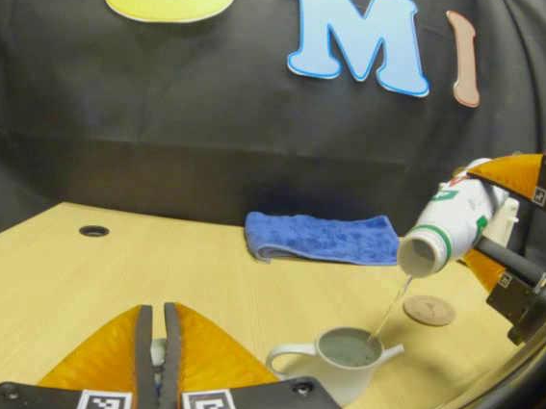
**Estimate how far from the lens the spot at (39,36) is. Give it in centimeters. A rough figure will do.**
43cm

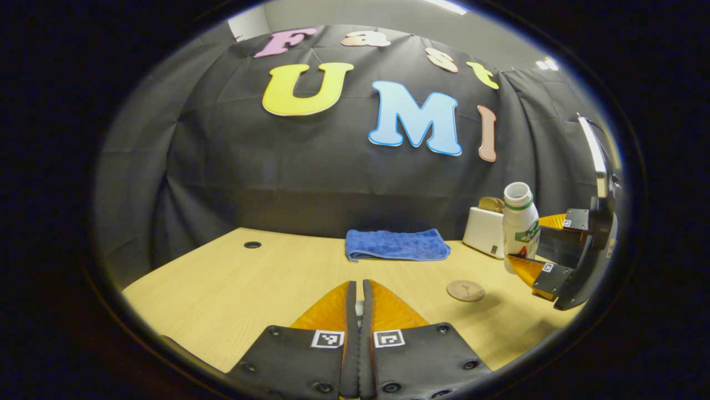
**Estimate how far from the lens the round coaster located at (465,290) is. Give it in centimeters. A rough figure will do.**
28cm

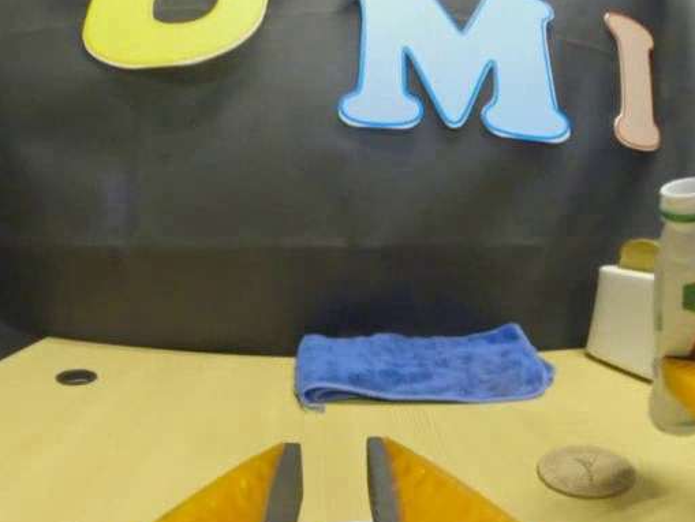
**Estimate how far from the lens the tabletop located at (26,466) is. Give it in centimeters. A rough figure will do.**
26cm

